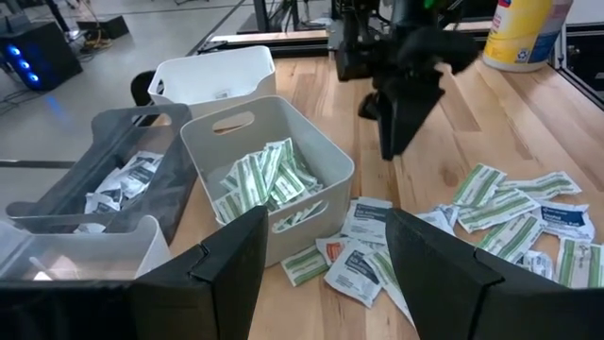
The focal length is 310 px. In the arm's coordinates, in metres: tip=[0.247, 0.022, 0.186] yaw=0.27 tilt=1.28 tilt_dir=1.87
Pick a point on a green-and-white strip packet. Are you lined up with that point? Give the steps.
Green-and-white strip packet: at (475, 194)
Where the gripper would land if lowered straight down: below the picture
Error right in the picture ~ 0.172 m
Error up in the picture ~ 0.192 m
Picture right, in the arm's axes = (cos(yaw), sin(yaw)) = (cos(0.27), sin(0.27)) = (0.964, 0.267)
Picture up, in the arm's axes = (-sin(yaw), cos(yaw)) = (-0.267, 0.964)
Move = error right * picture right + error up * picture up = 0.172 * (0.964, 0.267) + 0.192 * (-0.267, 0.964) = (0.115, 0.231) m
New position = tip + move = (0.247, 0.022) + (0.115, 0.231) = (0.362, 0.253) m
Length of the move = sqrt(0.115**2 + 0.231**2) = 0.258 m
Lined up (within 0.02 m)? 0.258 >= 0.02, so no
